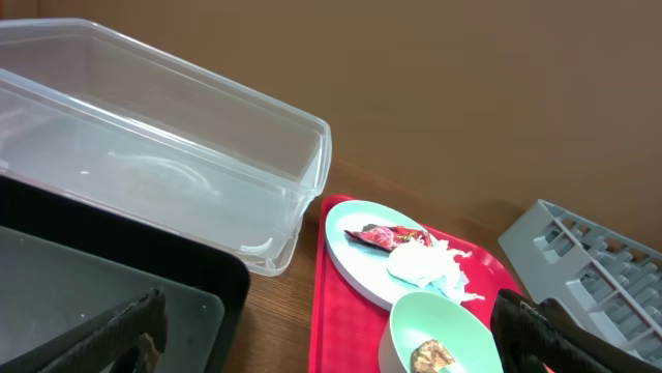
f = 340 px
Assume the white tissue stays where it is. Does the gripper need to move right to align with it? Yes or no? yes
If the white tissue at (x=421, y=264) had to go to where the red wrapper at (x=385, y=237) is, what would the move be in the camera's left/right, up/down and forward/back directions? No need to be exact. left: 4 cm, up: 3 cm and forward: 1 cm
